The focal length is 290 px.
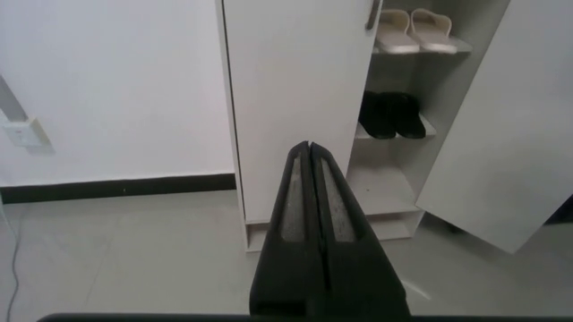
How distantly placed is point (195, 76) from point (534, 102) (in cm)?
70.1

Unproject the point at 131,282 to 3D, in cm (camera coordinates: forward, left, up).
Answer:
(73.7, 39.1, -29.7)

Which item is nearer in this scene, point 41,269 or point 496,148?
point 496,148

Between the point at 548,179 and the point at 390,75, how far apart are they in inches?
16.41

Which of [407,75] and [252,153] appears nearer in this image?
[252,153]

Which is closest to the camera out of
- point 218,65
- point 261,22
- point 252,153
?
point 261,22

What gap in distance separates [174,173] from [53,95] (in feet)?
1.164

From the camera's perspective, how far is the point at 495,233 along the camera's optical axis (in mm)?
667

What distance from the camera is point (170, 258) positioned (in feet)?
2.584

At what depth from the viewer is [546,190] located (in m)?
0.559

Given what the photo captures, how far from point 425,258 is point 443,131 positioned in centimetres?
37.9

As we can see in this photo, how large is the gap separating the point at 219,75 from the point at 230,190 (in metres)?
0.388

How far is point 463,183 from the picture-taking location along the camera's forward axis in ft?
2.146

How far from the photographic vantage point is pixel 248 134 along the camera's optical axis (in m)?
0.529

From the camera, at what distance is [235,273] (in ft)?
2.508

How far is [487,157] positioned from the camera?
23.41 inches

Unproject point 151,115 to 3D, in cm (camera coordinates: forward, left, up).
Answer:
(77.2, 35.4, 13.1)

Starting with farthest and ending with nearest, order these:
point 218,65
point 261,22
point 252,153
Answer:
point 218,65 > point 252,153 > point 261,22

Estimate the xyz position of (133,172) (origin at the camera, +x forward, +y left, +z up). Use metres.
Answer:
(0.880, 0.457, -0.021)

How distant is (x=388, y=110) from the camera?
72.0cm

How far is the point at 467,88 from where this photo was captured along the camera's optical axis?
1.863 feet

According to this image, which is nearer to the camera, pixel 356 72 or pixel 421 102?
pixel 356 72

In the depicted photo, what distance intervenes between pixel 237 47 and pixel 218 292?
583 mm
